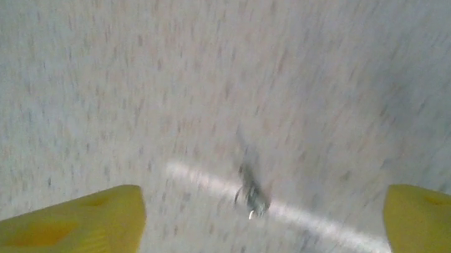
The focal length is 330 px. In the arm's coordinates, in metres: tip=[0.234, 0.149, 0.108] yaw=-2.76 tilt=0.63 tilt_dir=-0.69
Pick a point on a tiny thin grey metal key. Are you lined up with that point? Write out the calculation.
Tiny thin grey metal key: pixel (250, 197)
Going straight down, the gripper lands at: (318, 153)
Error right in the picture: about -0.041 m
Error up in the picture: about -0.028 m
Picture right, in the arm's axes = (cos(yaw), sin(yaw)) = (cos(-2.76), sin(-2.76)) = (-0.928, -0.372)
Picture up, in the arm's axes = (-sin(yaw), cos(yaw)) = (0.372, -0.928)
Move = error right * picture right + error up * picture up = -0.041 * (-0.928, -0.372) + (-0.028) * (0.372, -0.928) = (0.028, 0.041) m
Goal = tip + move = (0.234, 0.149) + (0.028, 0.041) = (0.262, 0.190) m
Distance to move = sqrt(0.028^2 + 0.041^2) = 0.050 m
Lined up (within 0.02 m)? 0.050 >= 0.02, so no
